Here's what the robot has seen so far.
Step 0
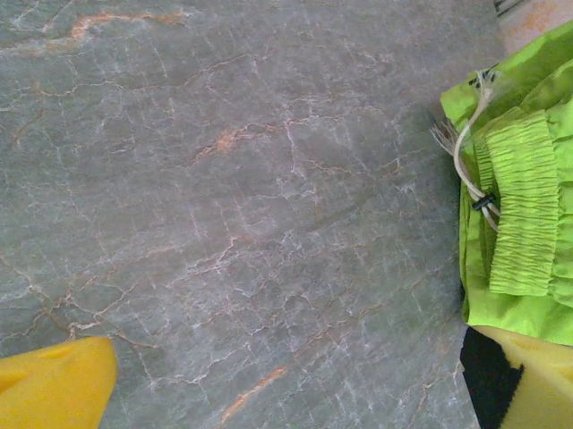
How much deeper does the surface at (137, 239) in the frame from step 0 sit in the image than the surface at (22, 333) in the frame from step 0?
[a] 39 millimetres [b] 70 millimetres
[a] 39 millimetres
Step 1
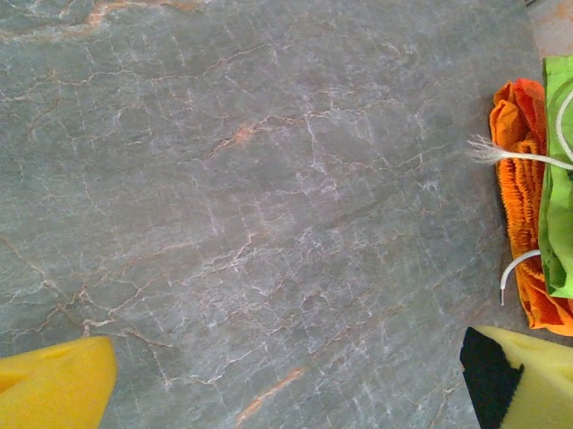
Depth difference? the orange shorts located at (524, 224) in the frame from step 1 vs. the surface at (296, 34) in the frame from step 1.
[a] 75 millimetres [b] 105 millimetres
[b] 105 millimetres
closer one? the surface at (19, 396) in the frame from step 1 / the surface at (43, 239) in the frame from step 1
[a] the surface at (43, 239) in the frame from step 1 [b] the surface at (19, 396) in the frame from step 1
[b] the surface at (19, 396) in the frame from step 1
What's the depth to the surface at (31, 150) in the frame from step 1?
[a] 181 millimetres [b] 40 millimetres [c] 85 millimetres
[a] 181 millimetres
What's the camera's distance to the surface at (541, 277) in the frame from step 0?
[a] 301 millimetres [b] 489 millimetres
[a] 301 millimetres
